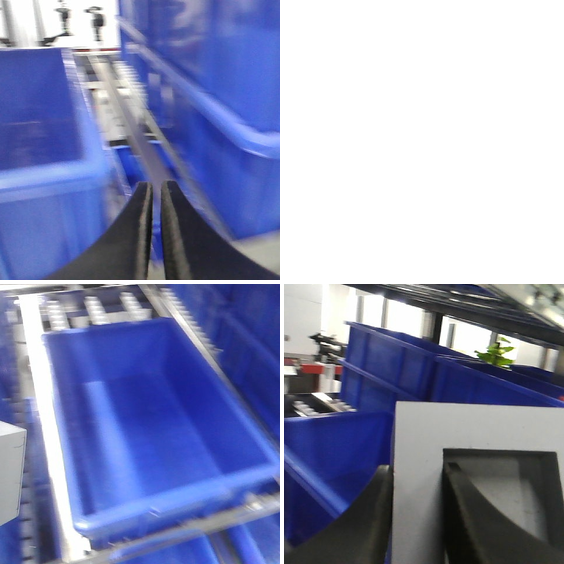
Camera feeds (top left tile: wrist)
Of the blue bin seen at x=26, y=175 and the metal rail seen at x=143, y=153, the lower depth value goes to the blue bin.
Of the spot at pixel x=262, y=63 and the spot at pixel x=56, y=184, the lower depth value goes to the spot at pixel x=56, y=184.
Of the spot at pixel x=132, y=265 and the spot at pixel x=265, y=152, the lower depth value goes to the spot at pixel x=132, y=265.
